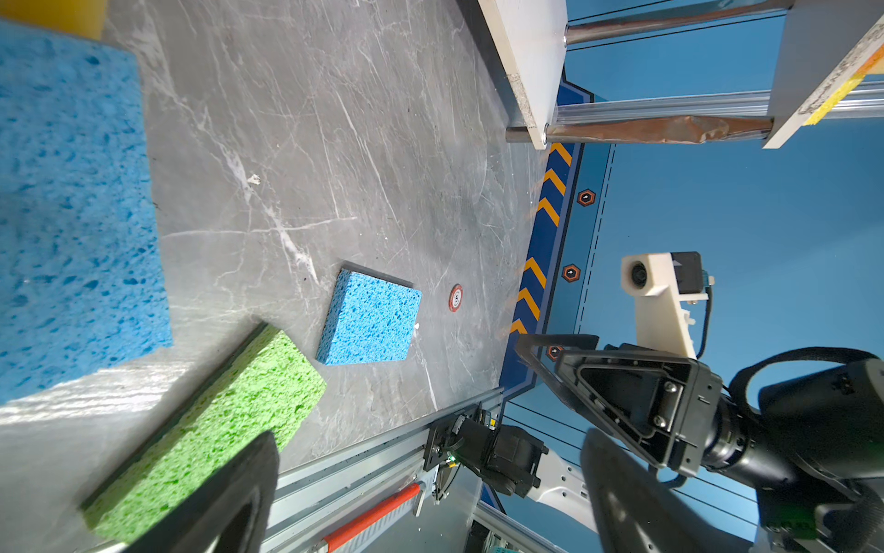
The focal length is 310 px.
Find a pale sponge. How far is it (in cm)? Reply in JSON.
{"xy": [262, 394], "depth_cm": 20.2}
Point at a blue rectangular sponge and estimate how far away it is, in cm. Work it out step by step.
Location: (84, 306)
Opposite edges: (86, 40), (86, 374)
Size in the image = 374 - 40 = 334 px
True size: about 12.0 cm
Depth = focal length * true size / size in the image = 310 * 12.0 / 334 = 11.1 cm
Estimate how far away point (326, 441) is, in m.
0.287
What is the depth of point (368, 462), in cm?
35.2
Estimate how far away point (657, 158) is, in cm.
77.2
